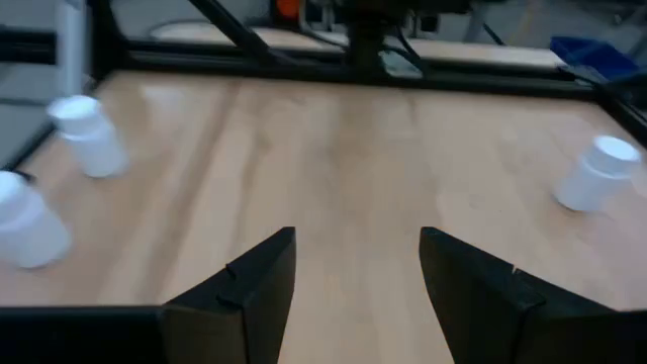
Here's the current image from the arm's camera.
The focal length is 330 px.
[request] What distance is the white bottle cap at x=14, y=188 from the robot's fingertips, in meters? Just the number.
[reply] 0.247
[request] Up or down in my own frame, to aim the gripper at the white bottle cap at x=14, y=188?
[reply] down
